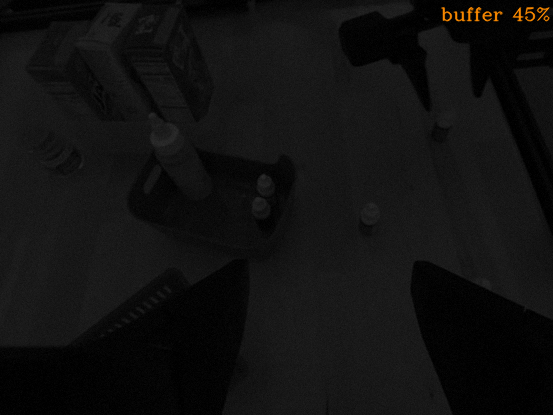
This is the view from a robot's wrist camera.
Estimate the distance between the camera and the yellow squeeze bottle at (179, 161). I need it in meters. About 0.357 m from the camera.
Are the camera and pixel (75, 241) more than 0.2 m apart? Yes.
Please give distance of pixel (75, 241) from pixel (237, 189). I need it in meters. Somewhere around 0.188 m.
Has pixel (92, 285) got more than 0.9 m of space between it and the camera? No.
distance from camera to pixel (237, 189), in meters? It's 0.419 m away.
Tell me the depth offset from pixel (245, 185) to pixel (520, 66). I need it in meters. My estimate is 0.233 m.
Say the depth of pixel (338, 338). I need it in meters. The camera is 0.333 m from pixel (338, 338).
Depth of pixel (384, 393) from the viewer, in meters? 0.307 m.
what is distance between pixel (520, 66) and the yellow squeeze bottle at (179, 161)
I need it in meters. Close to 0.645 m.
